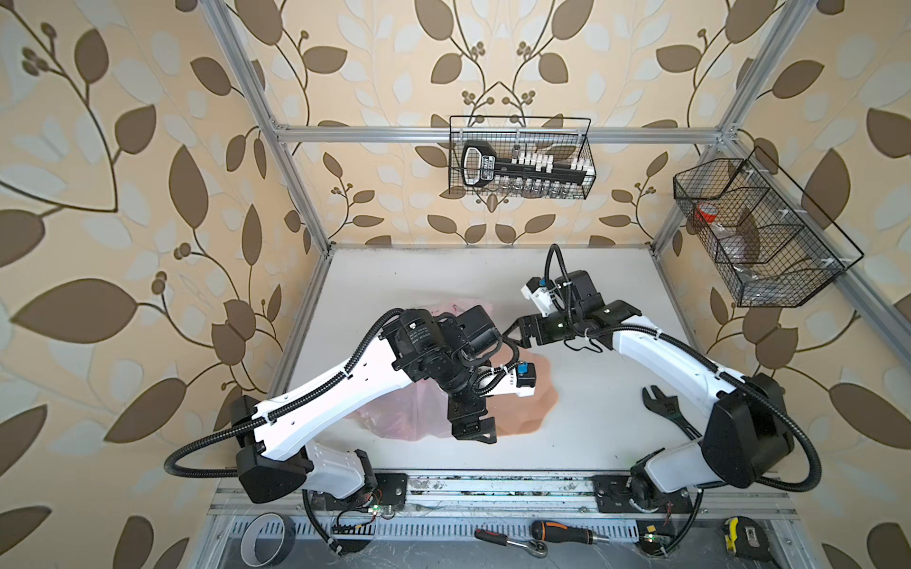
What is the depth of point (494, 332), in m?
0.500
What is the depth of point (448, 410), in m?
0.550
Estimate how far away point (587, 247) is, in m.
1.264
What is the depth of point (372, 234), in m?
1.237
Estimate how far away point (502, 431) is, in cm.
79.5
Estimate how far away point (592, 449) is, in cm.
81.6
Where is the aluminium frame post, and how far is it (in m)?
(324, 240), 1.239 m
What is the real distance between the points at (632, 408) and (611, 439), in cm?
10.5
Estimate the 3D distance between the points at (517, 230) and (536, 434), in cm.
67.4
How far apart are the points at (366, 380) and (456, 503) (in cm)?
49.5
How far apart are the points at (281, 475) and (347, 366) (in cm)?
14.4
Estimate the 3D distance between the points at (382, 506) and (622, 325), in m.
0.609
